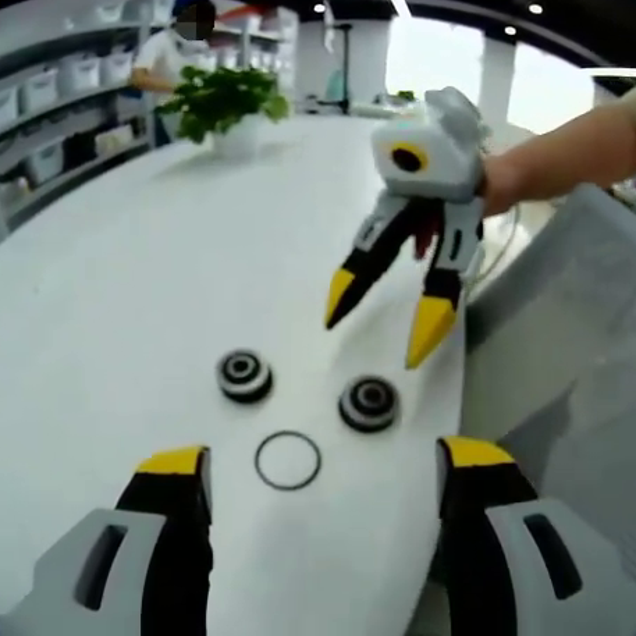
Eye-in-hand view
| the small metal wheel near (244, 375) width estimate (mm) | 41 |
